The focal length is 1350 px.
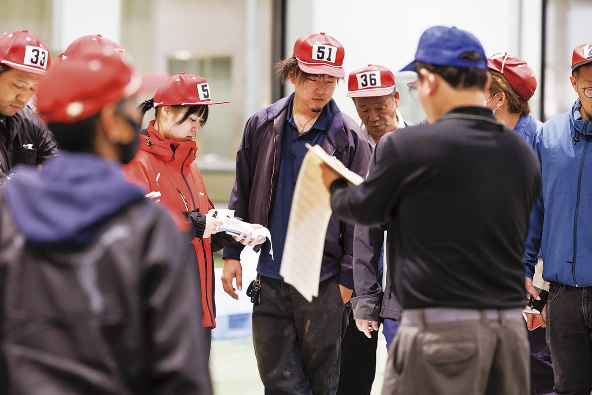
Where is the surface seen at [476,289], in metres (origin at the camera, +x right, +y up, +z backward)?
(0.46, -0.24, -3.49)

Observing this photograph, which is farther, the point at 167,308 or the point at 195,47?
the point at 195,47

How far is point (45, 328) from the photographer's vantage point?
7.81 feet

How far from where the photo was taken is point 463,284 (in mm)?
3465

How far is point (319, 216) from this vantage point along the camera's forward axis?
4010 mm

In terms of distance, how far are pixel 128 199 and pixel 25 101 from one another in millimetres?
2897

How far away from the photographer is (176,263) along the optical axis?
2461mm

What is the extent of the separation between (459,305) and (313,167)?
2.25ft

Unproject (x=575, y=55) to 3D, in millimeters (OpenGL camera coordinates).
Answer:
(1128, 574, -5466)

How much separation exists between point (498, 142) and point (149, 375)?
1410 millimetres

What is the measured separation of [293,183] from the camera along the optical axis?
595cm

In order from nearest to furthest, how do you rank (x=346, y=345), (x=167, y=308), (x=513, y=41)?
1. (x=167, y=308)
2. (x=346, y=345)
3. (x=513, y=41)

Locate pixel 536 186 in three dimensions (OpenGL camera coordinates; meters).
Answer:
(0.67, 0.03, -3.75)

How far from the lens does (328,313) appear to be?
19.1ft

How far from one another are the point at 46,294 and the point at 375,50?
12.7m

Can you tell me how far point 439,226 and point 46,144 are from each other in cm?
249

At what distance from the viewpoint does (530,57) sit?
15429 millimetres

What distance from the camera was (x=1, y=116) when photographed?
5121mm

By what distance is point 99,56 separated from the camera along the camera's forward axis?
100.0 inches

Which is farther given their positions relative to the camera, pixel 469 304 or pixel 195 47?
pixel 195 47

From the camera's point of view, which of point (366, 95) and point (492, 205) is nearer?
point (492, 205)

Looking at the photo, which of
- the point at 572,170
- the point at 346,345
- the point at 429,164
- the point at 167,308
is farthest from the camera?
the point at 346,345

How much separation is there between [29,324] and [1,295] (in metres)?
0.09
